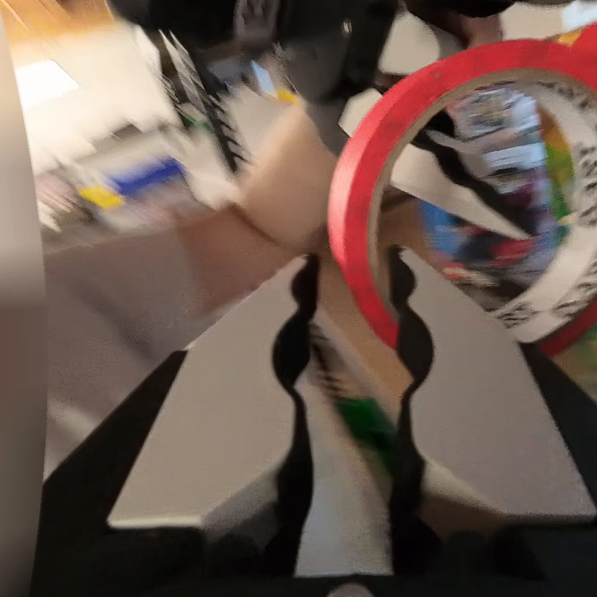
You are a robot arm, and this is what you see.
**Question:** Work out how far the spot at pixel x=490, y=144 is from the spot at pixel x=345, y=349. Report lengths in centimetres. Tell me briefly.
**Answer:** Around 35.5 centimeters, point to point.

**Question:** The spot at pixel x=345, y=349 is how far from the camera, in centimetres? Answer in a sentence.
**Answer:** That's 53.4 centimeters.

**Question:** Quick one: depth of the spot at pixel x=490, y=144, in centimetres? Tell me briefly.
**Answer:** Approximately 20.5 centimeters.

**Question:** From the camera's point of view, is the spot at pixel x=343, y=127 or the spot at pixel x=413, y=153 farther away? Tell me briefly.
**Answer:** Probably the spot at pixel x=343, y=127.

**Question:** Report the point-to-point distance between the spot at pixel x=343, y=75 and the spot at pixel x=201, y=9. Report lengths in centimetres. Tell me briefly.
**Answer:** approx 6.2 centimeters

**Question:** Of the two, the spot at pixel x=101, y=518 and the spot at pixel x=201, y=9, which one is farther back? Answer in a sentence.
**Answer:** The spot at pixel x=201, y=9 sits farther back.

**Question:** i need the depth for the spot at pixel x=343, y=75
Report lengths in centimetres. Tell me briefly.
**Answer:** Maybe 20.3 centimeters.

